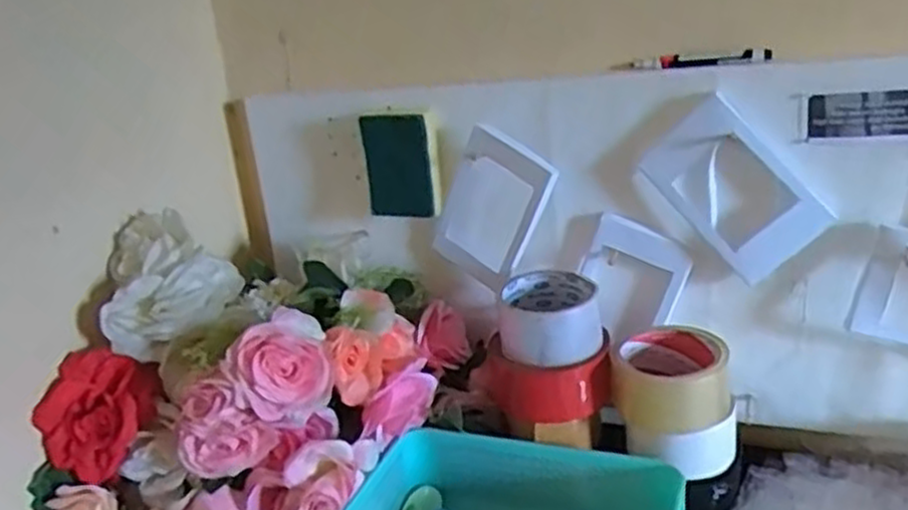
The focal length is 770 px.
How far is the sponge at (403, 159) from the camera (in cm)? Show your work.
Edges: (399, 113), (399, 217)
True size ≈ 10.0 cm
Apparent size = 217 - 113 = 104 px
Depth = focal length · true size / apparent size = 770 · 10.0 / 104 = 74.0 cm
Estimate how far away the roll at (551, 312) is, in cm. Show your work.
Edges: (498, 324), (602, 325)
True size ≈ 9.1 cm
Apparent size = √((602 - 498)² + (325 - 324)²) = 104 px
Depth = focal length · true size / apparent size = 770 · 9.1 / 104 = 67.4 cm
